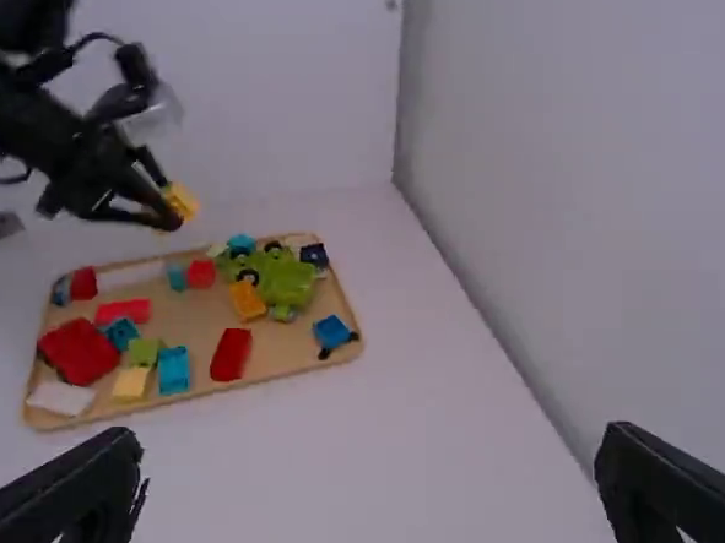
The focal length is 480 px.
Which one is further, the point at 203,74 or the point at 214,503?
the point at 203,74

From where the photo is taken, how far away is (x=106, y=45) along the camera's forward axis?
25.64 inches

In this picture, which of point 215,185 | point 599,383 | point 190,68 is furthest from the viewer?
point 215,185

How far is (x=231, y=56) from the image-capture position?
27.70 inches

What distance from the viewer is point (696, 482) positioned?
67mm

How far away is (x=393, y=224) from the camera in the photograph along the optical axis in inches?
31.88

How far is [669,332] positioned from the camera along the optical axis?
39.0 cm

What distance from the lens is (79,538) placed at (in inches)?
3.21

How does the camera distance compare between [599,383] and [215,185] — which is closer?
[599,383]

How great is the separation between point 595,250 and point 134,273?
1.946 ft

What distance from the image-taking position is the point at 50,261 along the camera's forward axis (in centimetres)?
71.0

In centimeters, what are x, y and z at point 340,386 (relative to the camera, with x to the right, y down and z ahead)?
(-2.5, 13.3, 55.5)

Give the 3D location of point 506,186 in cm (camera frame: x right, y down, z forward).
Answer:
(17.6, -10.3, 58.7)

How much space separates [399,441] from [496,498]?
0.108 meters

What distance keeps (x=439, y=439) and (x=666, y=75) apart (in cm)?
38.8

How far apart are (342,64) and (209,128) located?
23.2 cm

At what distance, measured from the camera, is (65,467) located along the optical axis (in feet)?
0.245

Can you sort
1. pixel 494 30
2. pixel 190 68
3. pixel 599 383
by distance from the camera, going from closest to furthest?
pixel 599 383 → pixel 494 30 → pixel 190 68

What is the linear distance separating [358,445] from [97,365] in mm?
307

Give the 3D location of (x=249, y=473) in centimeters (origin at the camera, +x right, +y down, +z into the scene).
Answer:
(-11.1, 20.0, 47.2)

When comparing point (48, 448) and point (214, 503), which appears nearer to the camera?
point (214, 503)

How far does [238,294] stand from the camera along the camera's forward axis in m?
0.635

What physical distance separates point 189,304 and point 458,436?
384mm
